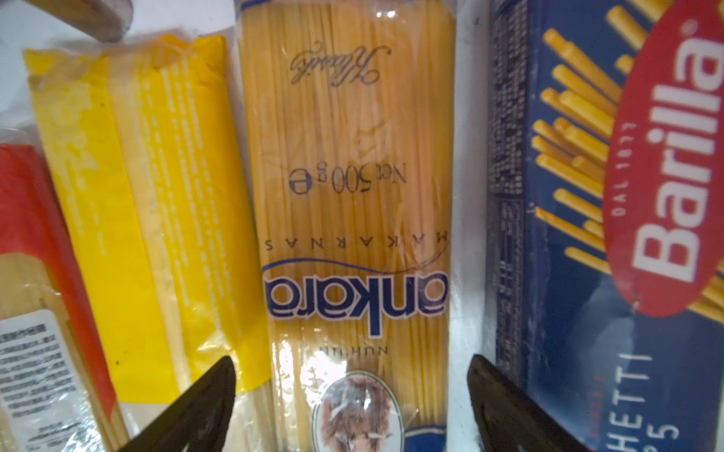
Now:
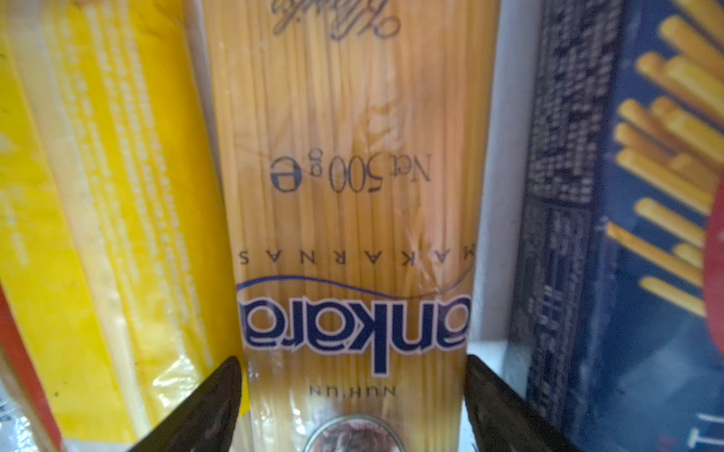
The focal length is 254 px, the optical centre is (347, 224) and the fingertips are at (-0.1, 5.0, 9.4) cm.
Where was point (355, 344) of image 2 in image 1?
[354, 312]
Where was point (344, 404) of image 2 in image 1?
[347, 362]
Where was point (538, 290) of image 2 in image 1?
[497, 266]
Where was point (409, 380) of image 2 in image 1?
[399, 340]
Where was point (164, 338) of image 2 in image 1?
[205, 313]
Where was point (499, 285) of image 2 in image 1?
[474, 269]
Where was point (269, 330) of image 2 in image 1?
[287, 302]
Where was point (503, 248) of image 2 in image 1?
[475, 238]
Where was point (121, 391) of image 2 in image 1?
[170, 357]
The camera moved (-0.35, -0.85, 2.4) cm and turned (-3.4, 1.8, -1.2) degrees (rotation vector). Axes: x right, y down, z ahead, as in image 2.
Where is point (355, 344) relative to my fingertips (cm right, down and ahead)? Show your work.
In image 1: (354, 312)
Lens distortion: small
Without the rotation = (354, 312) rotated by (3.4, -1.8, 1.2) degrees = (344, 295)
Disparity in y = 295 - 344 = -49 px
Pixels from centre = 295 - 224 = 71 px
Depth = (focal length * move down - pixels from centre * move ahead) / disparity = (254 * (-0.85) - 71 * 2.4) / (-49) = (-215.9 - 170.4) / (-49) = -386.3 / (-49) = 7.9 cm
Right of the camera ~ 0.3 cm
Down from the camera ~ 3.5 cm
Offset = (right, down, depth) - fingertips = (0.3, 3.5, 7.9) - (-0.1, 5.0, 9.4) = (0.4, -1.5, -1.5) cm
Is that point where the fingertips would close? no
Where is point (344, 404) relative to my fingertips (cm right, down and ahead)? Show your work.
In image 1: (347, 362)
Lens distortion: small
Without the rotation = (347, 362) rotated by (3.4, -1.8, 1.2) degrees = (336, 343)
Disparity in y = 343 - 404 = -61 px
Pixels from centre = 343 - 224 = 119 px
Depth = (focal length * move down - pixels from centre * move ahead) / disparity = (254 * (-0.85) - 119 * 2.4) / (-61) = (-215.9 - 285.6) / (-61) = -501.5 / (-61) = 8.2 cm
Right of the camera ~ -0.1 cm
Down from the camera ~ 5.5 cm
Offset = (right, down, depth) - fingertips = (-0.1, 5.5, 8.2) - (-0.1, 5.0, 9.4) = (0.0, 0.5, -1.2) cm
Is that point where the fingertips would close? yes
